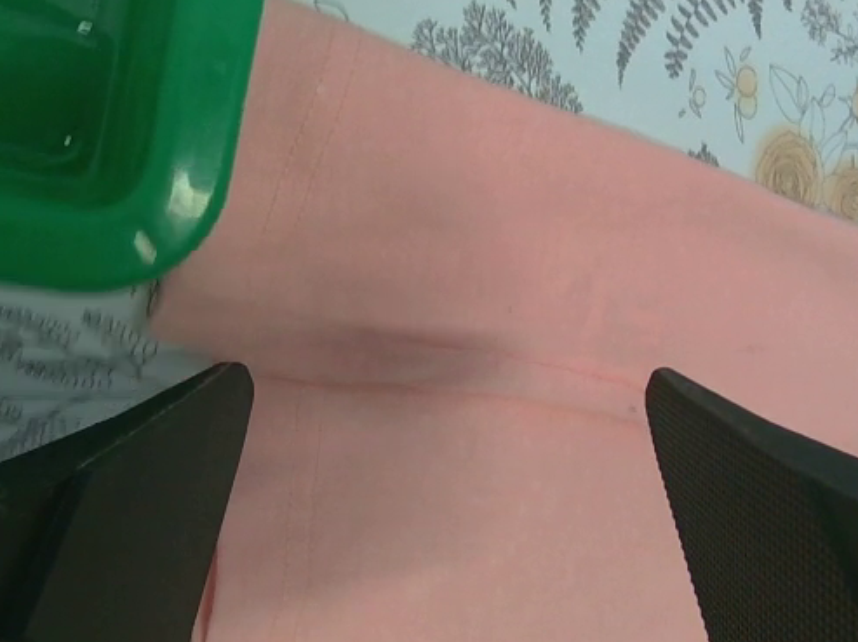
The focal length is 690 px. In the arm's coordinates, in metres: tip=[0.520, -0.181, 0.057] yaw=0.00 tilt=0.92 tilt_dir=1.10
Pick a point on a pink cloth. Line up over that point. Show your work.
Pink cloth: at (453, 270)
Going straight down, the gripper lands at: (380, 358)
Error right in the picture ~ 0.019 m
Error up in the picture ~ 0.022 m
Picture right, in the arm's axes = (cos(yaw), sin(yaw)) = (cos(0.00), sin(0.00)) = (1.000, 0.000)
Picture up, in the arm's axes = (-sin(yaw), cos(yaw)) = (0.000, 1.000)
Move = error right * picture right + error up * picture up = 0.019 * (1.000, 0.000) + 0.022 * (0.000, 1.000) = (0.019, 0.022) m
New position = tip + move = (0.520, -0.181) + (0.019, 0.022) = (0.539, -0.159) m
Length of the move = sqrt(0.019**2 + 0.022**2) = 0.029 m
Lined up already (within 0.02 m)? 0.029 >= 0.02, so no
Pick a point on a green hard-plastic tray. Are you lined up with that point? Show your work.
Green hard-plastic tray: at (86, 6)
Going straight down, the gripper lands at: (380, 358)
Error right in the picture ~ -0.066 m
Error up in the picture ~ 0.078 m
Picture right, in the arm's axes = (cos(yaw), sin(yaw)) = (cos(0.00), sin(0.00)) = (1.000, 0.000)
Picture up, in the arm's axes = (-sin(yaw), cos(yaw)) = (0.000, 1.000)
Move = error right * picture right + error up * picture up = -0.066 * (1.000, 0.000) + 0.078 * (0.000, 1.000) = (-0.066, 0.078) m
New position = tip + move = (0.520, -0.181) + (-0.066, 0.078) = (0.454, -0.103) m
Length of the move = sqrt((-0.066)**2 + 0.078**2) = 0.102 m
Lined up (within 0.02 m)? 0.102 >= 0.02, so no
